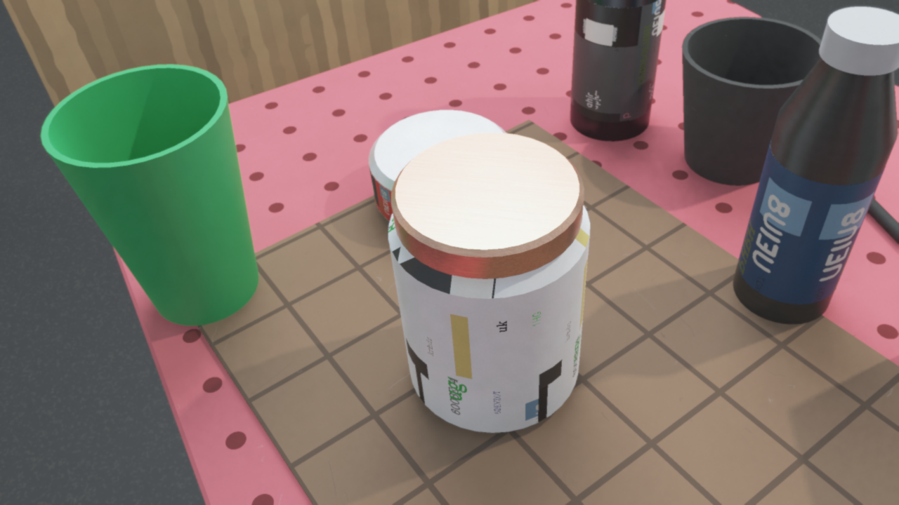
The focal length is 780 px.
Query: dist the jar at (491, 278) to the spot at pixel (508, 384)? Roughly is fine.
Result: Straight-line distance, the jar at (491, 278) to the spot at pixel (508, 384): 6 centimeters.
Query: dist the cup at (166, 193) to the bottle at (822, 170)? Roughly is fine.
Result: Straight-line distance, the cup at (166, 193) to the bottle at (822, 170): 28 centimeters.
Query: dist the spot at pixel (1, 4) to the spot at pixel (16, 109)? Roughly is fine.
Result: Straight-line distance, the spot at pixel (1, 4) to the spot at pixel (16, 109): 67 centimeters.
